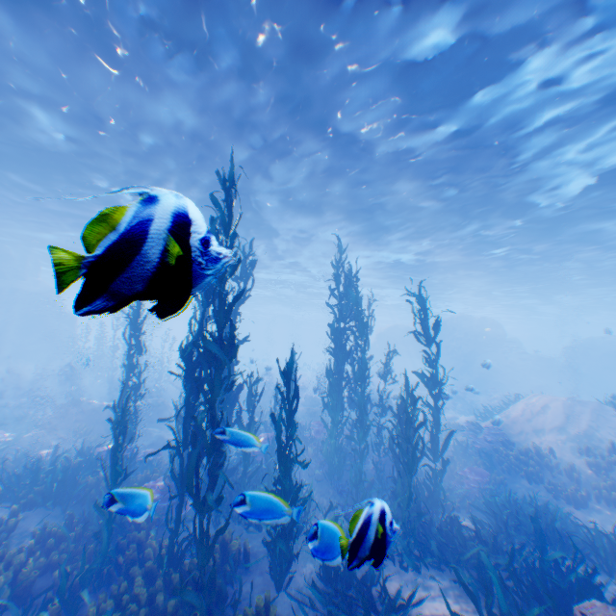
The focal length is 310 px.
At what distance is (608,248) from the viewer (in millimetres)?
20297

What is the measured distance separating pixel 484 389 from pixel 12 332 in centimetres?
4194

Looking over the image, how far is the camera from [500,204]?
1525cm

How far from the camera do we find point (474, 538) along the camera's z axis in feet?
24.2

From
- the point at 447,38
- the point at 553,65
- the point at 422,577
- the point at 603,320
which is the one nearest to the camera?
the point at 422,577

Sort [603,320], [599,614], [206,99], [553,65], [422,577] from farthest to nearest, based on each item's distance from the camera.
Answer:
[603,320]
[206,99]
[553,65]
[422,577]
[599,614]

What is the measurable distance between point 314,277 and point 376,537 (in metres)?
30.4

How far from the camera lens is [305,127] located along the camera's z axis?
35.0 ft

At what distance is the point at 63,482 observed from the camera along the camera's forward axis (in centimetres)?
855

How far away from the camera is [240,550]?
6.98 metres

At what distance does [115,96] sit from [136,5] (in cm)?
342

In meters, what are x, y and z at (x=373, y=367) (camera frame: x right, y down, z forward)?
(7.79, 7.00, 36.41)

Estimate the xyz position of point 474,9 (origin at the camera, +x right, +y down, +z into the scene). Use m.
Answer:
(3.67, -6.60, 6.80)

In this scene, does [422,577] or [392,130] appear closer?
[422,577]

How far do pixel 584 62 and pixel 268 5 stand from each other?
26.4 feet

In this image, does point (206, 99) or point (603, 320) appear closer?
point (206, 99)

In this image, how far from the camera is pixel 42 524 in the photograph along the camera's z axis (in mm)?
7867

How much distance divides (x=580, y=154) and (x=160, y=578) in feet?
57.9

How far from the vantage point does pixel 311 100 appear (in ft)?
31.2

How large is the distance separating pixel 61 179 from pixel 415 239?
19.9 metres

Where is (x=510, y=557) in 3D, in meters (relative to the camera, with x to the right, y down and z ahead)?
(3.97, 4.89, 6.03)

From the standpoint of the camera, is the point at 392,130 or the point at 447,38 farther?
the point at 392,130

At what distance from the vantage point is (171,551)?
6.18 meters
